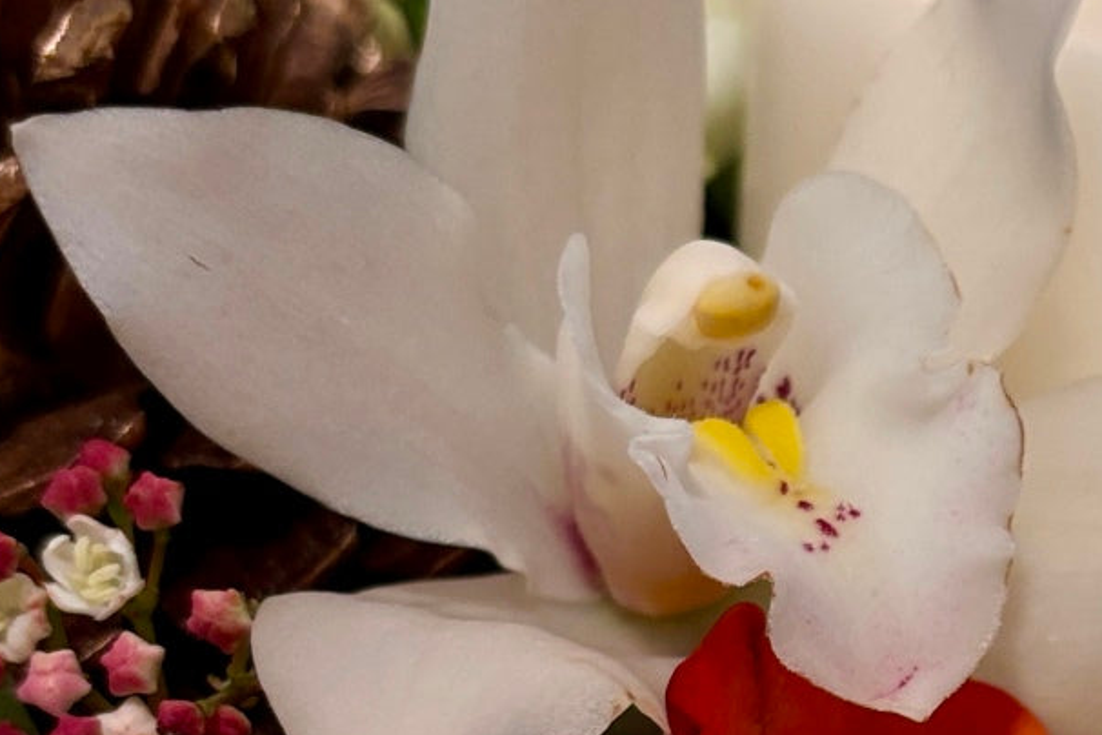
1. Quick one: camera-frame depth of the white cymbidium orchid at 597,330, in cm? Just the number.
24.3
